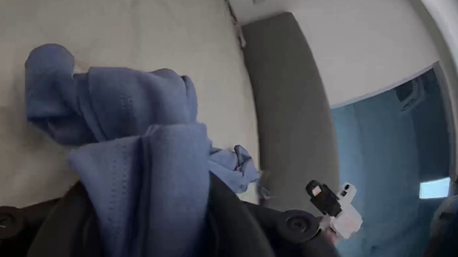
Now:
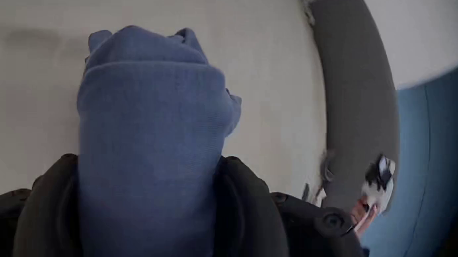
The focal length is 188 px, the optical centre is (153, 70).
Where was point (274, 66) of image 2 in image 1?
[204, 96]
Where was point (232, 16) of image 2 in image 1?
[156, 32]
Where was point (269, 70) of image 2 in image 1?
[198, 102]
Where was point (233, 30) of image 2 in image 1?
[155, 50]
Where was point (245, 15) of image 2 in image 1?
[173, 32]
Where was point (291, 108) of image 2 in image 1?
[222, 142]
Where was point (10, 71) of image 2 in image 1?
out of view
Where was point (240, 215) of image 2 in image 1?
on the gripper
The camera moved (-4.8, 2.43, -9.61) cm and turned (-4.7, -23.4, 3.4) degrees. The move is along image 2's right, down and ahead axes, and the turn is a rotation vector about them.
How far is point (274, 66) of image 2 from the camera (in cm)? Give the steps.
In image 1: (204, 96)
Lens distortion: too large to triangulate
Estimated depth ≈ 40.0 cm
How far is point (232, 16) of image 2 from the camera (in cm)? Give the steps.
In image 1: (156, 32)
Lens distortion: too large to triangulate
Estimated depth ≈ 34.0 cm
